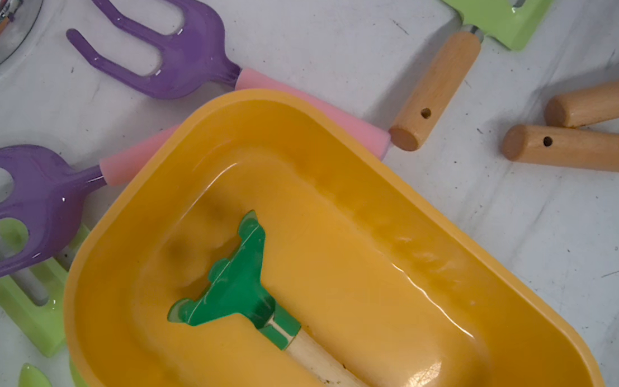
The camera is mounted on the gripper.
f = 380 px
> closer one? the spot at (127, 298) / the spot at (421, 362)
the spot at (127, 298)
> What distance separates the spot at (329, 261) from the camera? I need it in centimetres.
approx. 23.8 cm
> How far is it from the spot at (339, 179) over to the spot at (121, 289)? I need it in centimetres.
approx. 14.0 cm
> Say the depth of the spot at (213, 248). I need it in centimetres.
approx. 22.4 cm
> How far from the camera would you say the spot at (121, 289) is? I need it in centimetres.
approx. 20.0 cm
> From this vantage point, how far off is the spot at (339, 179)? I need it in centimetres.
approx. 22.4 cm
